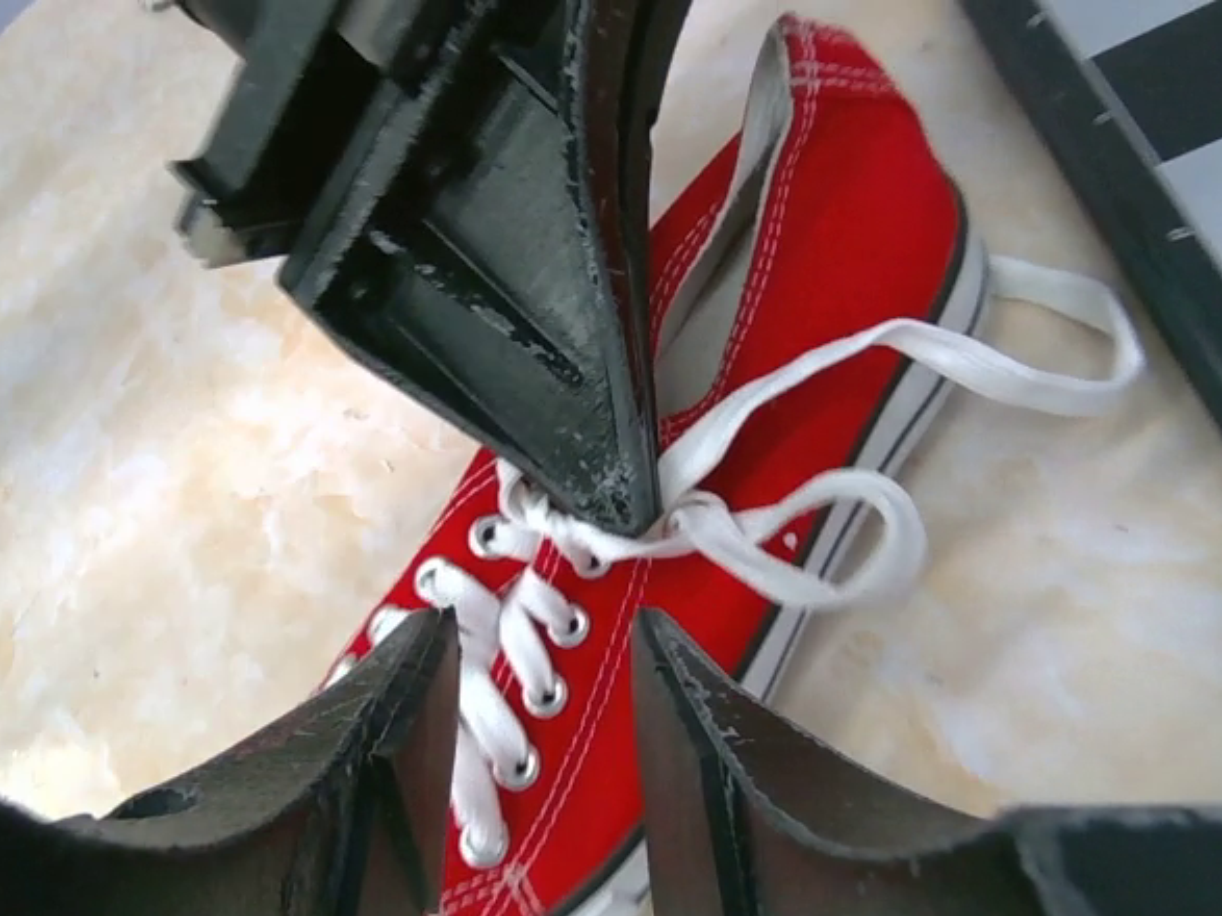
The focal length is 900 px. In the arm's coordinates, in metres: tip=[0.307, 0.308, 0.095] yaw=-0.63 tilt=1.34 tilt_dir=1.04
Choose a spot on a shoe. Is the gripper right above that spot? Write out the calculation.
Shoe: at (829, 280)
Where the gripper would land: (616, 688)
Gap right in the picture ≈ 0.054 m
Gap up in the picture ≈ 0.075 m
Picture right, in the arm's axes = (cos(yaw), sin(yaw)) = (cos(-0.63), sin(-0.63)) = (0.808, -0.589)
Picture up, in the arm's axes = (-sin(yaw), cos(yaw)) = (0.589, 0.808)
Move = gap right × picture right + gap up × picture up = 0.054 × (0.808, -0.589) + 0.075 × (0.589, 0.808) = (0.088, 0.029) m
New position = tip + move = (0.307, 0.308) + (0.088, 0.029) = (0.395, 0.337) m
Distance to move = √(0.088² + 0.029²) = 0.093 m
Lined up (within 0.02 m)? 0.093 ≥ 0.02, so no
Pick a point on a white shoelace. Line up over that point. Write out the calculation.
White shoelace: at (521, 623)
Where the gripper would land: (616, 688)
Gap right in the picture ≈ -0.017 m
Gap up in the picture ≈ 0.013 m
Picture right, in the arm's axes = (cos(yaw), sin(yaw)) = (cos(-0.63), sin(-0.63)) = (0.808, -0.589)
Picture up, in the arm's axes = (-sin(yaw), cos(yaw)) = (0.589, 0.808)
Move = gap right × picture right + gap up × picture up = -0.017 × (0.808, -0.589) + 0.013 × (0.589, 0.808) = (-0.006, 0.021) m
New position = tip + move = (0.307, 0.308) + (-0.006, 0.021) = (0.301, 0.329) m
Distance to move = √((-0.006)² + 0.021²) = 0.022 m
Lined up to begin with (within 0.02 m)? 0.022 ≥ 0.02, so no
